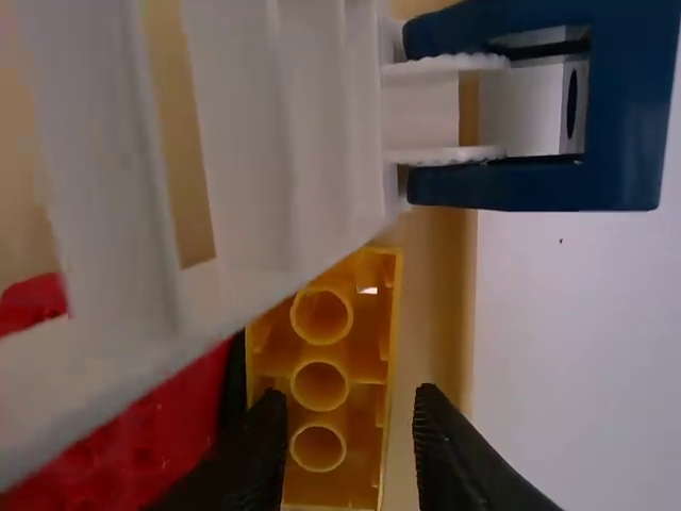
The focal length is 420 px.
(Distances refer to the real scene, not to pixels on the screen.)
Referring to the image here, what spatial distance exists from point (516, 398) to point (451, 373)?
0.023 meters

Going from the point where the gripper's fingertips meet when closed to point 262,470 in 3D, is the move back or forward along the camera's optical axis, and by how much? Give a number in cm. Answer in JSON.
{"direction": "back", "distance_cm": 2.2}

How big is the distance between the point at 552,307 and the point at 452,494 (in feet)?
0.207

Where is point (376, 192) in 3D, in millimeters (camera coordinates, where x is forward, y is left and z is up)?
(65, -4, 11)

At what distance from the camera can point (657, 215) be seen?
10.4 cm

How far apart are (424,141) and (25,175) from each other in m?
0.103

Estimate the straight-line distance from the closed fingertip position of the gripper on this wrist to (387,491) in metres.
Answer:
0.045

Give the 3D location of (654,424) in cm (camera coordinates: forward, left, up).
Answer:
(11.8, -8.8, -4.7)

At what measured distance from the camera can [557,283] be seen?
109 mm

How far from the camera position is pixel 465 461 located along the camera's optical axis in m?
0.061

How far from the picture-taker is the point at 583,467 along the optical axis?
12.3 centimetres

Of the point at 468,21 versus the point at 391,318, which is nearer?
the point at 468,21

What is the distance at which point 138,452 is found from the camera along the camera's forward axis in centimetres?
9.5

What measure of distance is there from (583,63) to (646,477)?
4.93 inches

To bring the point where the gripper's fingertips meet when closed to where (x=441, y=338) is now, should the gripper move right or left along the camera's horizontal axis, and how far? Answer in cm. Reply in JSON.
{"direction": "right", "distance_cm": 2.4}

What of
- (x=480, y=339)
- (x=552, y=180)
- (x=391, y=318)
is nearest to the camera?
(x=552, y=180)

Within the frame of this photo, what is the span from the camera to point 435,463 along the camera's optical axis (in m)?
0.077

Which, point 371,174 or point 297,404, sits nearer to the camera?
point 371,174

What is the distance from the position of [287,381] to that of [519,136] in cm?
7.8

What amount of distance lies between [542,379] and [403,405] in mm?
40

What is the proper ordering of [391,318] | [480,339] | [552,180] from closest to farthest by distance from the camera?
[552,180] → [391,318] → [480,339]

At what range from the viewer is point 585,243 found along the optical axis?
0.106 m

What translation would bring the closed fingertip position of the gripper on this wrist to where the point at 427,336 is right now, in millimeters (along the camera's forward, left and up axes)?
(15, -20, 14)

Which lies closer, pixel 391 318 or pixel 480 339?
pixel 391 318

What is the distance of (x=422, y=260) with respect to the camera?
105 mm

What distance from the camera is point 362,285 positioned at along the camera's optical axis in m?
0.087

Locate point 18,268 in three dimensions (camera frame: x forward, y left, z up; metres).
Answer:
(0.114, 0.092, -0.003)
